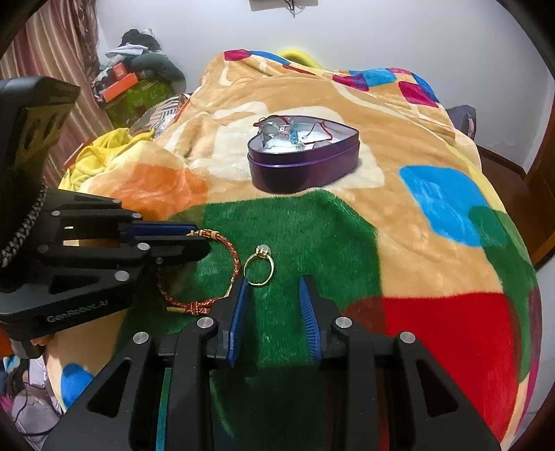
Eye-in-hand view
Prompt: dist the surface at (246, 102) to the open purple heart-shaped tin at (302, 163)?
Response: 20.8 centimeters

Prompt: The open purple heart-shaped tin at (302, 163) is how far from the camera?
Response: 14.7 centimeters

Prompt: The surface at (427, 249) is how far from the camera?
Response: 11.0 centimeters

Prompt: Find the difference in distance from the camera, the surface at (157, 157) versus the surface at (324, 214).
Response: 5.1 centimeters

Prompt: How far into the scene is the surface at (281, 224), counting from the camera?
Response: 14.3 centimeters

